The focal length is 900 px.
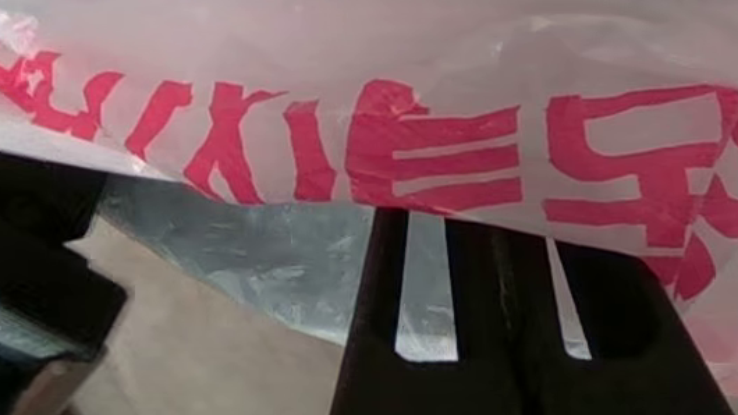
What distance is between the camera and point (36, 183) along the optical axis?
187 millimetres

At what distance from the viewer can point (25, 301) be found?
178mm

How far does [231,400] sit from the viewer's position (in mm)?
722

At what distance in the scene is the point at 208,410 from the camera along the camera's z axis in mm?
742

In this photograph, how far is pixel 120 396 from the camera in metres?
0.780
